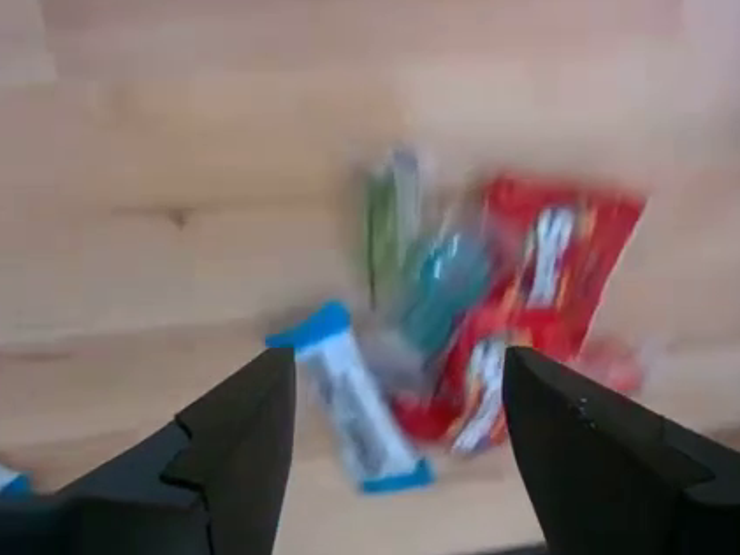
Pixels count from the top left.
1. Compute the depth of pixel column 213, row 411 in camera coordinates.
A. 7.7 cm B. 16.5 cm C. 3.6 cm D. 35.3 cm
A. 7.7 cm
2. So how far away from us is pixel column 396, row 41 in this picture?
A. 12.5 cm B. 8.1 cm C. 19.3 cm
C. 19.3 cm
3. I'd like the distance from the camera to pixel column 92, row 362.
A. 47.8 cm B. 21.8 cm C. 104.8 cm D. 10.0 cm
B. 21.8 cm
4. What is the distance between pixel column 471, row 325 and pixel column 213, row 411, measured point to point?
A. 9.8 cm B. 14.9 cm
B. 14.9 cm
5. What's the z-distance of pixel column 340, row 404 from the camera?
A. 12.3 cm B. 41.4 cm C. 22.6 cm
C. 22.6 cm
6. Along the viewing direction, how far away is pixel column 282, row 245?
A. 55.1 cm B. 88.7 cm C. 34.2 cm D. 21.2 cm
D. 21.2 cm
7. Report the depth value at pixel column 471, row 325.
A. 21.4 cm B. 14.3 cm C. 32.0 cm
A. 21.4 cm
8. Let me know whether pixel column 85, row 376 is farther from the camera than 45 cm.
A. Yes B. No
B. No
